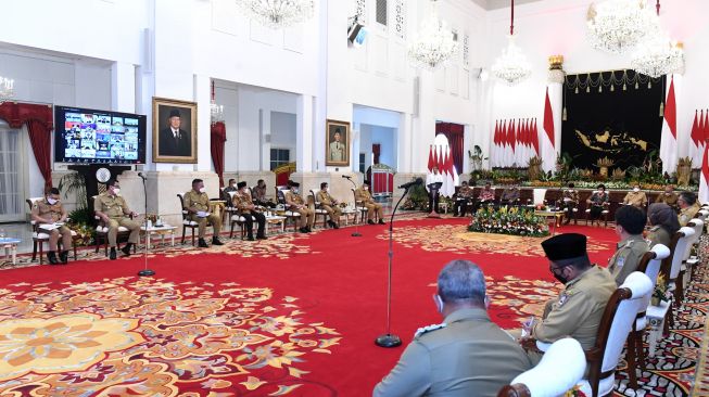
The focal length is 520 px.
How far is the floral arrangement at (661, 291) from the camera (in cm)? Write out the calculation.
Edge pixels: (659, 273), (659, 304)
Actual span ≈ 23.6 cm
Apparent span = 304 − 273 = 31 px
Distance from the camera = focal length × actual span / apparent span = 520 × 23.6 / 31 = 395.9 cm
